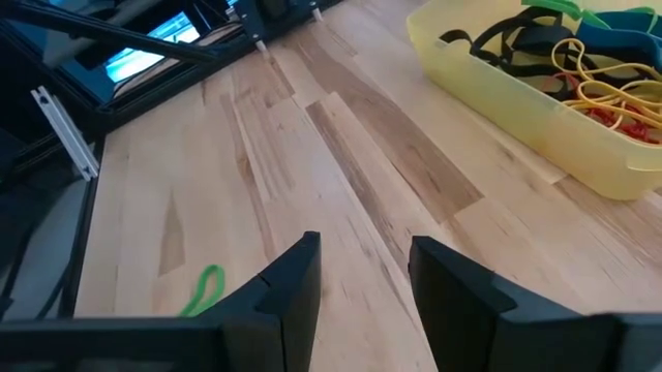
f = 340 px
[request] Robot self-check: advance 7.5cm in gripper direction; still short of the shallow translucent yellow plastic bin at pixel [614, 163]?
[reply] yes
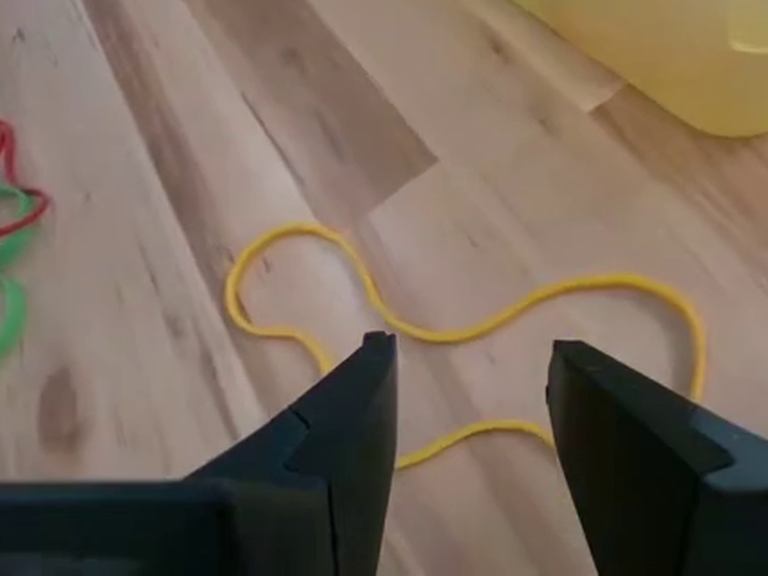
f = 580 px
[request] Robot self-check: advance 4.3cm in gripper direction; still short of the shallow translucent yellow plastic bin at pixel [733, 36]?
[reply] no
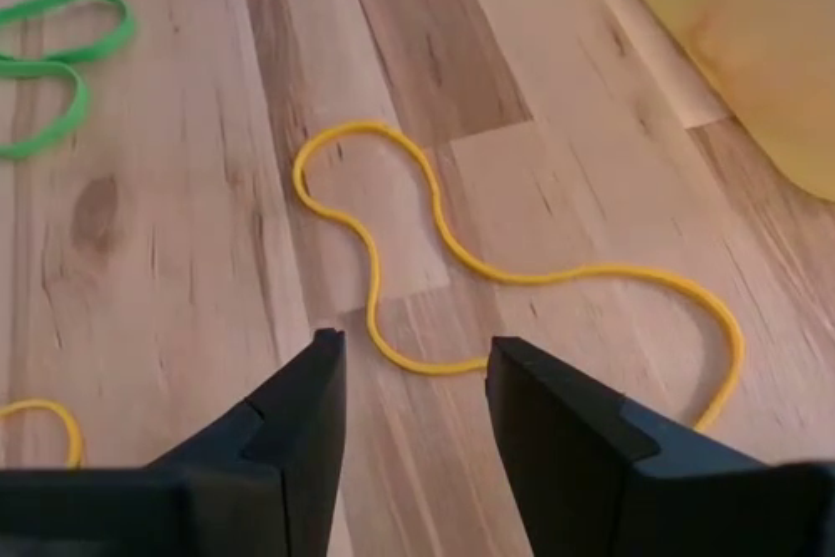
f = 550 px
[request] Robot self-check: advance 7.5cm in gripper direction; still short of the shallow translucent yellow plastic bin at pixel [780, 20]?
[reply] yes
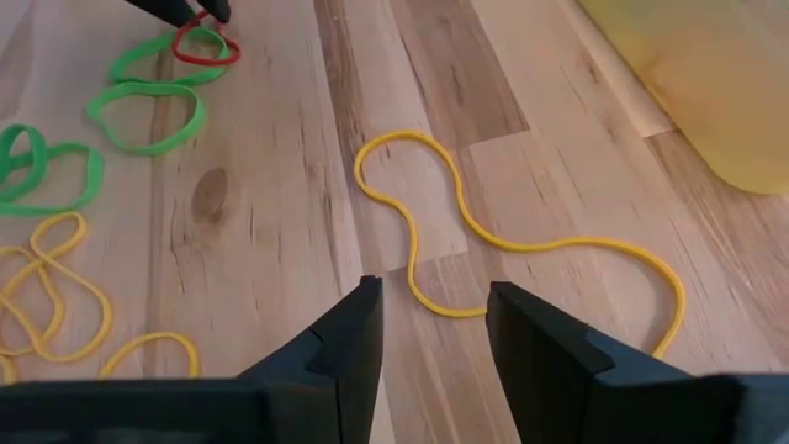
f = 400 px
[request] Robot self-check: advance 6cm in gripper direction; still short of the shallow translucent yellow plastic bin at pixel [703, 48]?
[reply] yes
